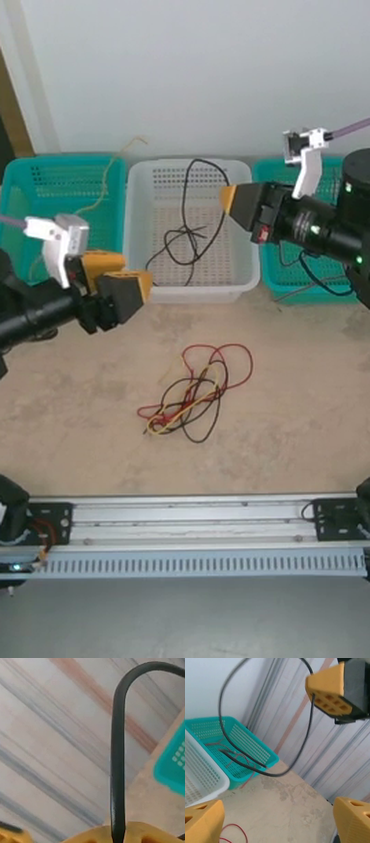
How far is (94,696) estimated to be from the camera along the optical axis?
837mm

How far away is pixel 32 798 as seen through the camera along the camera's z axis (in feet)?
2.69

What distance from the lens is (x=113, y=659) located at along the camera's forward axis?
836 millimetres

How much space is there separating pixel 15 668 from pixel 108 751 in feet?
0.94

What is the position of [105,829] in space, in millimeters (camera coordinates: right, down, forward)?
(3, 18, 91)

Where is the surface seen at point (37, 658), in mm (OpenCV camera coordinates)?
(-110, -186, 758)

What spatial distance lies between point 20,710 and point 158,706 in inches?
13.52

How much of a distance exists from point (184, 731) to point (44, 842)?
15.80 inches

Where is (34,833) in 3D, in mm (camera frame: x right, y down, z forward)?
(-122, 175, 841)

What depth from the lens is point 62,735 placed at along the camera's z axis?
82.0cm

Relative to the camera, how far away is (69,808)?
86.7 centimetres

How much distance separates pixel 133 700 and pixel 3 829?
2.158 feet

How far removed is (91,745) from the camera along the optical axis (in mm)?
858

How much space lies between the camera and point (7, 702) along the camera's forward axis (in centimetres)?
75.0

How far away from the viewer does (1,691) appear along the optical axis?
2.428ft

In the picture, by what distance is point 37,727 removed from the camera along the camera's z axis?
79.1 cm
